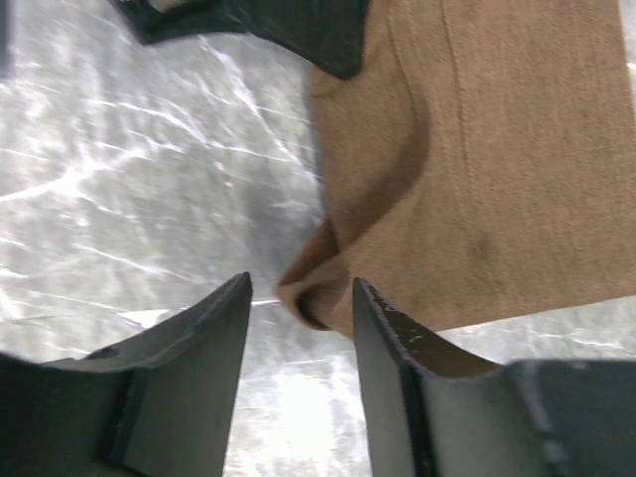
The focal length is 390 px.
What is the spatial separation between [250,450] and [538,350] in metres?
0.17

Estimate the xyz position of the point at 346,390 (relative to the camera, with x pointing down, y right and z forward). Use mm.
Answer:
(84, 17, 219)

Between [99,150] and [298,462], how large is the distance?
211 millimetres

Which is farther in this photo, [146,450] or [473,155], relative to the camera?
[473,155]

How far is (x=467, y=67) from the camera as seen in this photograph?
0.20m

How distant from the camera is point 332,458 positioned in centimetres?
22.0

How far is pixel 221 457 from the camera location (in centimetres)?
10.9

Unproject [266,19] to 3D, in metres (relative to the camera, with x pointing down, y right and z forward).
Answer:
(-0.088, -0.020, 0.153)

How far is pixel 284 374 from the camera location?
22.0 centimetres

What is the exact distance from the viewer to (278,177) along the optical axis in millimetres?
218

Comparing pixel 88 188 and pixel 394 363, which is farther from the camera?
pixel 88 188

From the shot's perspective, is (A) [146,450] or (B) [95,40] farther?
(B) [95,40]

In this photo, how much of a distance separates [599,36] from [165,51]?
0.783ft

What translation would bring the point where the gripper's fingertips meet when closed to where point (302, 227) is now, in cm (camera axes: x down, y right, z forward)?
(-2.5, -0.2, 6.9)

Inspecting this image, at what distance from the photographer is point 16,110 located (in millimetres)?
220

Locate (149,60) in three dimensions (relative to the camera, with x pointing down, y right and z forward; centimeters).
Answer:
(-10.2, -9.5, 21.8)

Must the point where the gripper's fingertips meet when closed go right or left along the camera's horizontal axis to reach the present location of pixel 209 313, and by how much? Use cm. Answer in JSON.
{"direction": "left", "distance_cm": 2.3}

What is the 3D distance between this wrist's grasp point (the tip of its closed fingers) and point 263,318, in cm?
7.8

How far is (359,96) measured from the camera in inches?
8.14

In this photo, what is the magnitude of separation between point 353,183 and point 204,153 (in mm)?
85

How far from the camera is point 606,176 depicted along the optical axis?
0.677 feet

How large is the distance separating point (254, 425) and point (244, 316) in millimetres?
115

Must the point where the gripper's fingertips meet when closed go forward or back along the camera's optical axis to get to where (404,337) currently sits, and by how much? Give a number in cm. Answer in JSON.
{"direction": "back", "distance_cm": 6.0}

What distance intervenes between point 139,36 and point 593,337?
0.26 meters

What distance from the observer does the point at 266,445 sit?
22.1cm
